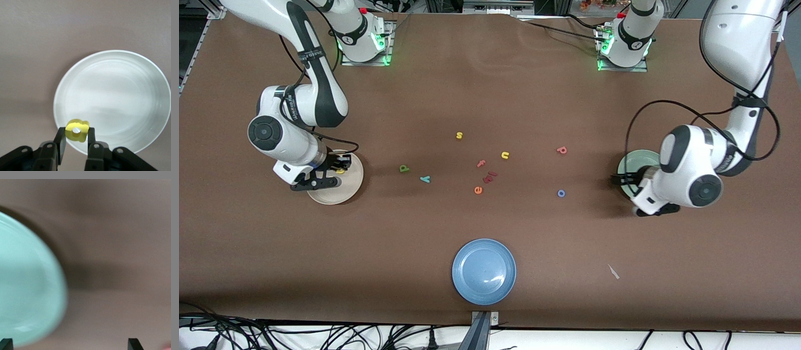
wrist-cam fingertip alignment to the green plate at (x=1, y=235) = 78 millimetres left / 93 millimetres up.
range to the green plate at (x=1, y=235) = 211 millimetres.
